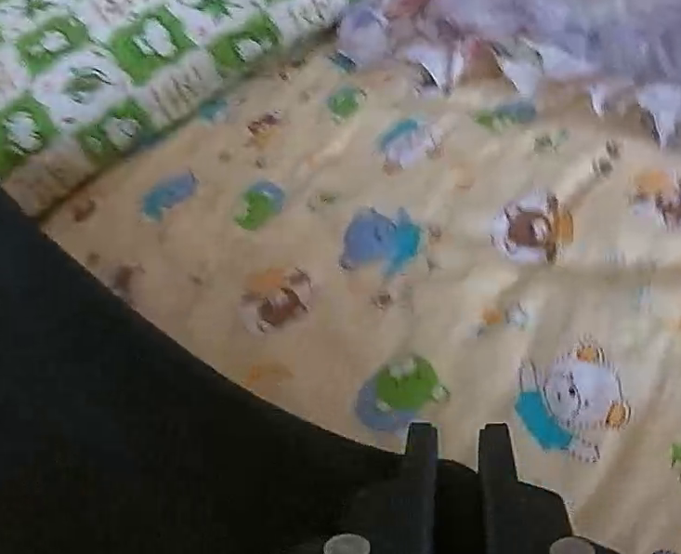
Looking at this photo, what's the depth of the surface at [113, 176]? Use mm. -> ~319 millimeters.
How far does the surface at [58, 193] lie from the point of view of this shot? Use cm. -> ~31.3 centimeters.
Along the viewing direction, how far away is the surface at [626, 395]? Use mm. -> ~140 millimeters.
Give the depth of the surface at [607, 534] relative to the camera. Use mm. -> ~119 millimeters.
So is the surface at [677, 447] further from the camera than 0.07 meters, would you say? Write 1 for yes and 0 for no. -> 1
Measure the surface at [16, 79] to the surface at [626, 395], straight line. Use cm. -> ~33.9 centimeters.
